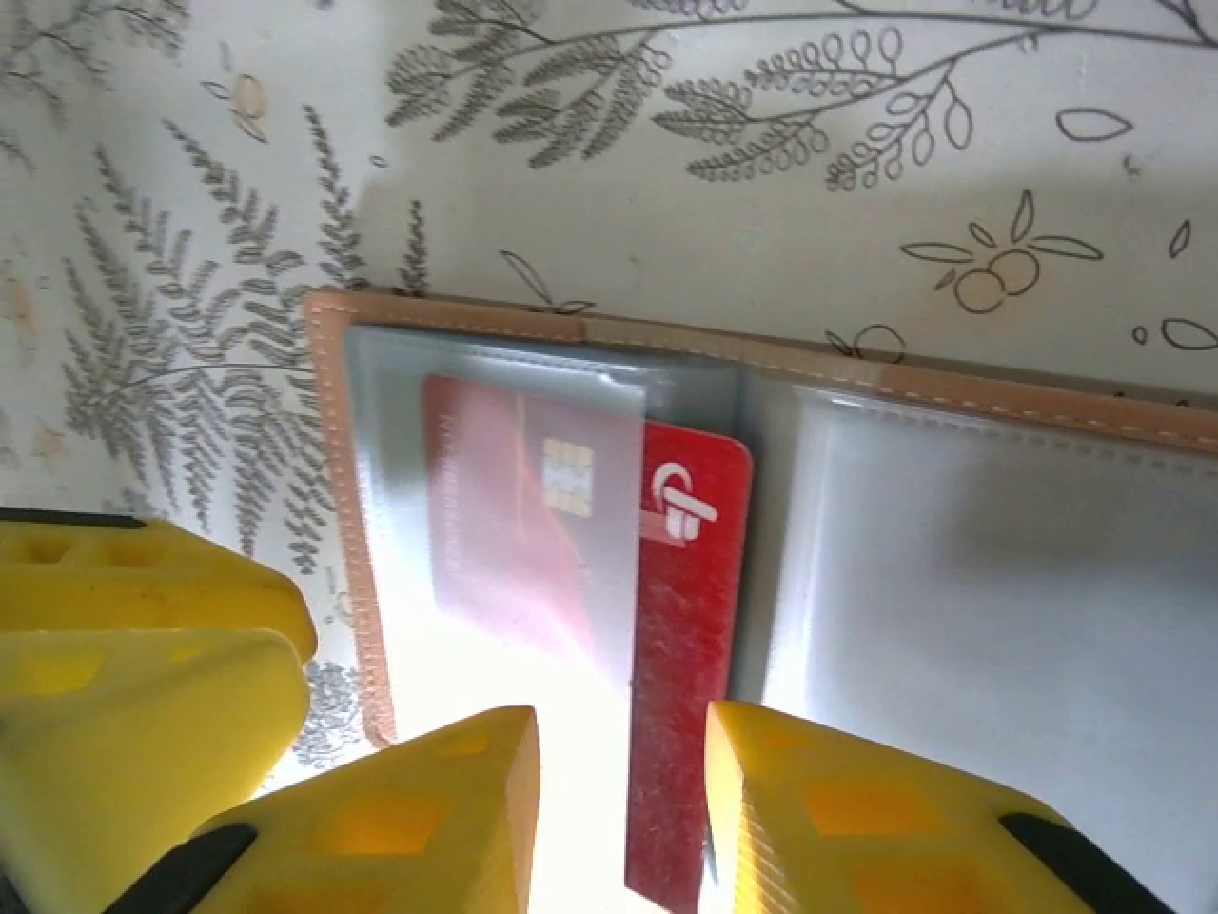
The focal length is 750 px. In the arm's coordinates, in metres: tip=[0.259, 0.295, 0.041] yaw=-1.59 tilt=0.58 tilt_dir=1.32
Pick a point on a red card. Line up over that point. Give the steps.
Red card: pixel (686, 610)
Spot straight below the gripper: (684, 673)
Gap right in the image ≈ 0.000 m
Gap up in the image ≈ 0.011 m
Image right, in the arm's axes = (cos(yaw), sin(yaw)) = (cos(-1.59), sin(-1.59)) = (-0.019, -1.000)
Image up, in the arm's axes = (-sin(yaw), cos(yaw)) = (1.000, -0.019)
Move = gap right * image right + gap up * image up = 0.000 * (-0.019, -1.000) + 0.011 * (1.000, -0.019) = (0.011, 0.000) m
New position = tip + move = (0.259, 0.295) + (0.011, 0.000) = (0.270, 0.295) m
Distance to move = sqrt(0.011^2 + 0.000^2) = 0.011 m
Already lined up (within 0.02 m)? 0.011 < 0.02, so yes
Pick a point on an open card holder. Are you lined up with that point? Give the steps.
Open card holder: pixel (990, 610)
Spot straight below the gripper: (684, 673)
Gap right in the image ≈ 0.038 m
Gap up in the image ≈ 0.020 m
Image right, in the arm's axes = (cos(yaw), sin(yaw)) = (cos(-1.59), sin(-1.59)) = (-0.019, -1.000)
Image up, in the arm's axes = (-sin(yaw), cos(yaw)) = (1.000, -0.019)
Move = gap right * image right + gap up * image up = 0.038 * (-0.019, -1.000) + 0.020 * (1.000, -0.019) = (0.019, -0.038) m
New position = tip + move = (0.259, 0.295) + (0.019, -0.038) = (0.278, 0.257) m
Distance to move = sqrt(0.019^2 + (-0.038)^2) = 0.042 m
Lined up (within 0.02 m)? 0.042 >= 0.02, so no
